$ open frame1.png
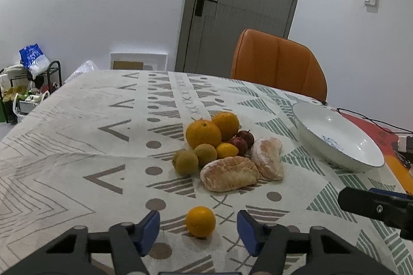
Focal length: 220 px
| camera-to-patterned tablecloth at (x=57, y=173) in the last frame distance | 7.6 inches. |
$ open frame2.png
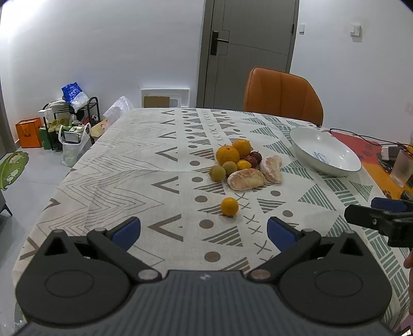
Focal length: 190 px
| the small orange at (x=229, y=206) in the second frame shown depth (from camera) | 9.9 inches. |
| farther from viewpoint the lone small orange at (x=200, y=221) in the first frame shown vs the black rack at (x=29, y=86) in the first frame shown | The black rack. |
